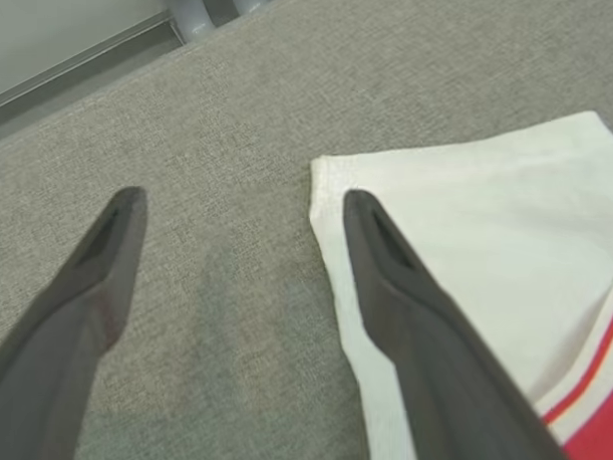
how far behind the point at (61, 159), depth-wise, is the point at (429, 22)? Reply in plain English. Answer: With the point at (61, 159) set to zero depth, the point at (429, 22) sits at 3.2cm.
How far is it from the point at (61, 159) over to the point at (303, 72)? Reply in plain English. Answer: The point at (61, 159) and the point at (303, 72) sit about 11.6cm from each other.
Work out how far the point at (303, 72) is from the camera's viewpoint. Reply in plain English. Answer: Seen from the camera, the point at (303, 72) lies at a depth of 22.1cm.
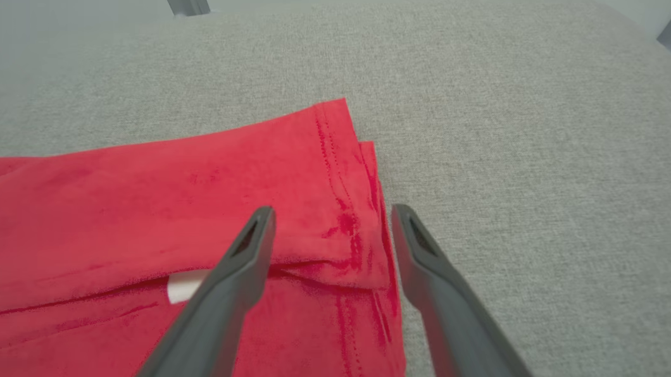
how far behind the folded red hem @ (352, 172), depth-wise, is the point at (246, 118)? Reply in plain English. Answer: With the folded red hem @ (352, 172) set to zero depth, the point at (246, 118) sits at 4.9cm.
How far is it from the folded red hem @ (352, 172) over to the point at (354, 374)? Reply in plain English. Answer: The folded red hem @ (352, 172) and the point at (354, 374) sit about 8.2cm from each other.
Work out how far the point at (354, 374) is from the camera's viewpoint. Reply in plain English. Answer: Seen from the camera, the point at (354, 374) lies at a depth of 11.1cm.
